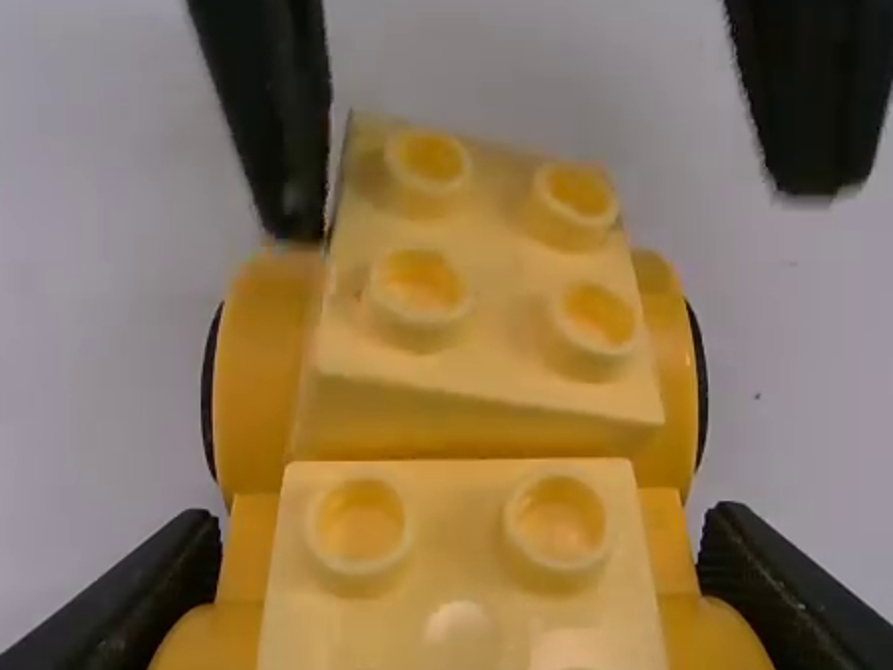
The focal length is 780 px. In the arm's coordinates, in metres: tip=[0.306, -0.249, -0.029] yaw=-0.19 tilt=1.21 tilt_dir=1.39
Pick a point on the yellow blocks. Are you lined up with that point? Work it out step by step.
Yellow blocks: at (466, 639)
Going straight down, the gripper lands at: (468, 551)
Error right in the image ≈ 0.000 m
Error up in the image ≈ -0.020 m
Image right, in the arm's axes = (cos(yaw), sin(yaw)) = (cos(-0.19), sin(-0.19)) = (0.982, -0.189)
Image up, in the arm's axes = (-sin(yaw), cos(yaw)) = (0.189, 0.982)
Move = error right × image right + error up × image up = 0.000 × (0.982, -0.189) + (-0.020) × (0.189, 0.982) = (-0.004, -0.020) m
Target = tip + move = (0.306, -0.249) + (-0.004, -0.020) = (0.302, -0.269) m
Length of the move = √((-0.004)² + (-0.020)²) = 0.02040 m
Lined up (within 0.02 m)? 0.02040 ≥ 0.02, so no
